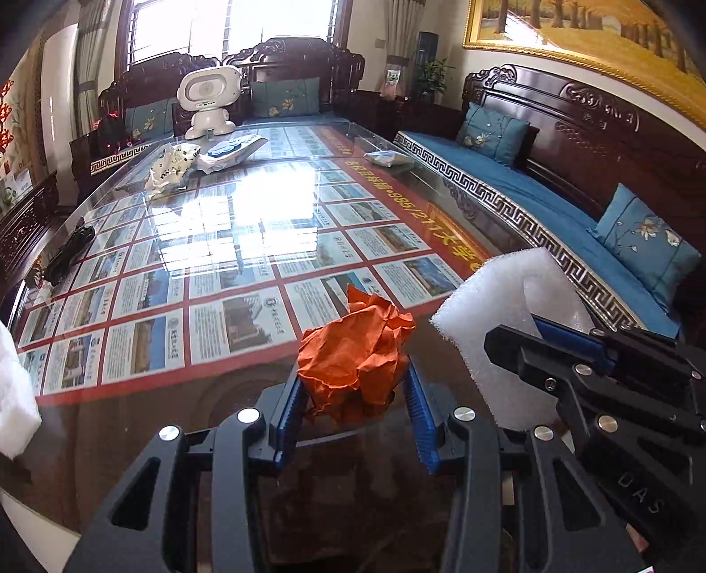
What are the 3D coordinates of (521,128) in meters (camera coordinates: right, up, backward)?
(0.934, 0.896, -1.133)

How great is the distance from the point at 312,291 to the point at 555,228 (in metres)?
0.88

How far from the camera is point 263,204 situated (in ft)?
1.37

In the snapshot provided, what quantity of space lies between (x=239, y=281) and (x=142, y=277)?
0.14 meters

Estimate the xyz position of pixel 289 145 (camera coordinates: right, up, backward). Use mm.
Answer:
(-186, 417, -720)

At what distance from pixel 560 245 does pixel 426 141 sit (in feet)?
3.27

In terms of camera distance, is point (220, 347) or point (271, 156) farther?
point (271, 156)

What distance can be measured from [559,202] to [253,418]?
1.44 m

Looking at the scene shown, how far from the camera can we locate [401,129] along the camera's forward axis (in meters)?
1.51

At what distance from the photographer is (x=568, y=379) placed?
0.07m

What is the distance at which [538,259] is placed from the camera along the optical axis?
13.5 cm

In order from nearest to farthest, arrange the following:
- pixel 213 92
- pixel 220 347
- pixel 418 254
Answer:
1. pixel 220 347
2. pixel 418 254
3. pixel 213 92

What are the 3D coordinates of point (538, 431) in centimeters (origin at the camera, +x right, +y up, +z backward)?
(5.4, -4.2, -5.8)

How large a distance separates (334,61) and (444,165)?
4.646 feet

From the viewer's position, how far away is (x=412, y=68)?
5.523 ft

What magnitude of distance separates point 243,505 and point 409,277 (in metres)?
0.29

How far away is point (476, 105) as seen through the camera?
1.38 meters

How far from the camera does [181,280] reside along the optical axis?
0.884 ft

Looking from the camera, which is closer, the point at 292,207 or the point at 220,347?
the point at 220,347

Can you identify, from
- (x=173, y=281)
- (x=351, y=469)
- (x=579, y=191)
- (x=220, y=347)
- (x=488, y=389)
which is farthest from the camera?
(x=579, y=191)

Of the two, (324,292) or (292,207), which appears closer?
(324,292)

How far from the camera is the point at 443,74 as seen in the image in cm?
156.4

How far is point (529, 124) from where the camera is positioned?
3.756 ft
